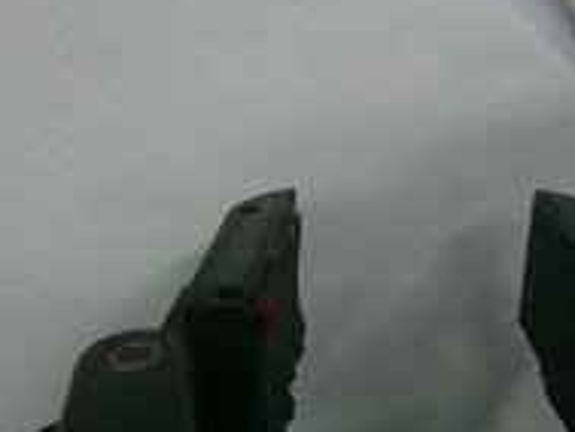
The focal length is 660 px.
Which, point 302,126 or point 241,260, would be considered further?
point 302,126

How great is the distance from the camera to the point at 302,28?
0.499 feet

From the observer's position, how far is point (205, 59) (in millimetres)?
151

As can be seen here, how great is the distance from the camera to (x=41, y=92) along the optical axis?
151 millimetres

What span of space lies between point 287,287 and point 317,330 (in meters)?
0.040

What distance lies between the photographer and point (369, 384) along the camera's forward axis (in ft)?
0.410

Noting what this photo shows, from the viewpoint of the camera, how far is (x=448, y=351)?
0.414ft

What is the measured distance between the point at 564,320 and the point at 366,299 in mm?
53

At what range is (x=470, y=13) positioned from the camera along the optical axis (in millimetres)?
152

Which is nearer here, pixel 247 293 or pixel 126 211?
pixel 247 293

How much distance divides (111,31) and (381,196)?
2.86 inches

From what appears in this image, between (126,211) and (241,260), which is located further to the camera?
(126,211)

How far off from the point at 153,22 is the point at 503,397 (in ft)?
0.365

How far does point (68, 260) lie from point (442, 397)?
0.257ft

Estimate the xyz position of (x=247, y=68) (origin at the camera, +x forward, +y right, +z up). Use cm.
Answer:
(14.9, -0.8, 3.3)

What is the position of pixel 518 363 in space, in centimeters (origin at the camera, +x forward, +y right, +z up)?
(12.4, 4.5, -2.9)

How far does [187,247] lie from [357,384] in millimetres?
43

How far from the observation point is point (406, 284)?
131 millimetres

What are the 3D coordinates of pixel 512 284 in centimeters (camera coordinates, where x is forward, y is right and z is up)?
(13.0, 4.6, -1.4)

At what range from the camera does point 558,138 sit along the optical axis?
0.463 ft

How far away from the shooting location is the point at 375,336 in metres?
0.128
